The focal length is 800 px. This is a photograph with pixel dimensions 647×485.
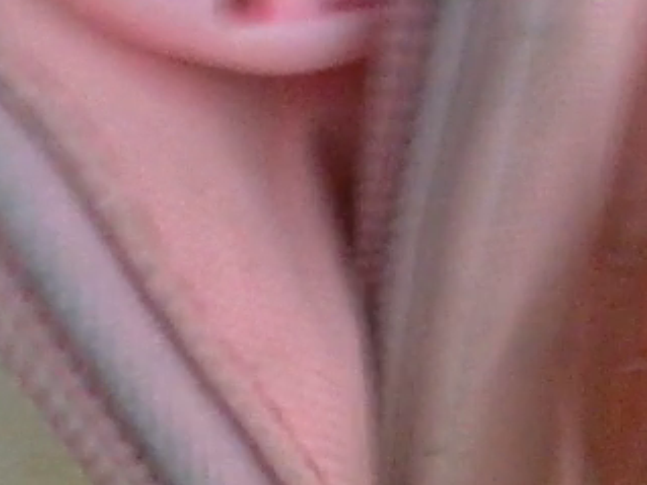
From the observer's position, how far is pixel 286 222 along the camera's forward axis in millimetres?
70

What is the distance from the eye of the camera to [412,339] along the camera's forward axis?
2.95 inches

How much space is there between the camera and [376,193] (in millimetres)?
72

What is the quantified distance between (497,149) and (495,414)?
0.098 feet

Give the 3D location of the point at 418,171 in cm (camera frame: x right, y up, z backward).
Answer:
(0.8, 0.6, -6.9)

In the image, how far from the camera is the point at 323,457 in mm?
63

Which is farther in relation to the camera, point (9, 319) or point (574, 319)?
point (574, 319)

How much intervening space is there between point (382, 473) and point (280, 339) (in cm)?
2.2

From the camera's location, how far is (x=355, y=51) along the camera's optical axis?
0.225ft

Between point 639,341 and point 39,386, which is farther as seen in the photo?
point 639,341

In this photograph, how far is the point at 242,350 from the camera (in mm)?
61

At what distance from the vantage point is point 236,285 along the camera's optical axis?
0.206ft

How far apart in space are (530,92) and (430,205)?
1.3cm

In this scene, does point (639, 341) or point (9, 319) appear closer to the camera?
point (9, 319)

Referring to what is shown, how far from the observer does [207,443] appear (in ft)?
0.19

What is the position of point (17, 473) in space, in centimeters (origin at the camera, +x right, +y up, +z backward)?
(-3.1, -2.3, -8.1)

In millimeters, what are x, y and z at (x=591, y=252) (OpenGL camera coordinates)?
(28, -1, -83)

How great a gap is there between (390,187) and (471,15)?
16 millimetres

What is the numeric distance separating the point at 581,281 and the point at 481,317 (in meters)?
0.01

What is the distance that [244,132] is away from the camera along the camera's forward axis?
69mm
